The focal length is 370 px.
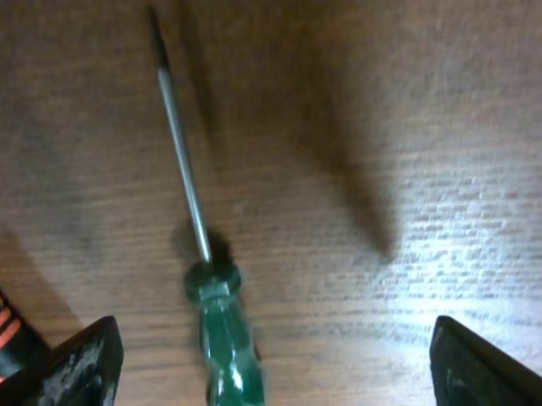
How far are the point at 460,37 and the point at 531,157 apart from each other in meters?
0.038

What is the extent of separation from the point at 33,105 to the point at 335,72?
7.7 cm

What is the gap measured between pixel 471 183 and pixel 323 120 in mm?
44

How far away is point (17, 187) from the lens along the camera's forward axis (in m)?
0.105

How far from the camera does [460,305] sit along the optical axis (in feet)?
0.380

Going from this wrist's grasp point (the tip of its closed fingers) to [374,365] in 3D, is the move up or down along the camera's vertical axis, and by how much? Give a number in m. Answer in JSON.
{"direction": "down", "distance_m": 0.024}

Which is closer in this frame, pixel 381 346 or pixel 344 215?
pixel 344 215

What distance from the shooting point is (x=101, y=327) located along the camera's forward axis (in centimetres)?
8.6

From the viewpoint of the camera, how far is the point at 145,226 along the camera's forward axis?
10.8cm

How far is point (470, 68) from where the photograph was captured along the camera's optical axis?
3.37 inches

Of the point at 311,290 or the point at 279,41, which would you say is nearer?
the point at 279,41

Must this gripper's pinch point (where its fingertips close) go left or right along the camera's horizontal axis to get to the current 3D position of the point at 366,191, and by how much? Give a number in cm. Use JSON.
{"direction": "right", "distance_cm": 2.4}

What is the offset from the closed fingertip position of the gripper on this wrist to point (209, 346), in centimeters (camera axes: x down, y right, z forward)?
(0.7, -2.0, 1.2)

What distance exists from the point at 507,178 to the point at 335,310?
0.064 m

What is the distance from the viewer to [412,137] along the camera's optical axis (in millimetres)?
93

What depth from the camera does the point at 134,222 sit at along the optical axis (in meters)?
0.108

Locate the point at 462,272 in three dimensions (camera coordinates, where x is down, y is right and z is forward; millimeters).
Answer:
(21, 59, 110)

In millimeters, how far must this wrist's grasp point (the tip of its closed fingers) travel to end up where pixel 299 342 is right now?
34

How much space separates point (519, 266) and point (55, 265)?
0.470 ft

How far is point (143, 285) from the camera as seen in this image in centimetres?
11.8

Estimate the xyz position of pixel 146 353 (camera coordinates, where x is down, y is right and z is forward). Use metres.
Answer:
(0.053, -0.044, 0.131)

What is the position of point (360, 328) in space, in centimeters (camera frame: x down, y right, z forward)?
(4.2, 3.0, 12.2)

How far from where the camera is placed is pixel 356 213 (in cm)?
10.3

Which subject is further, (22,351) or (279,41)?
(22,351)

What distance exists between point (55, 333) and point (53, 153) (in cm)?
6.7
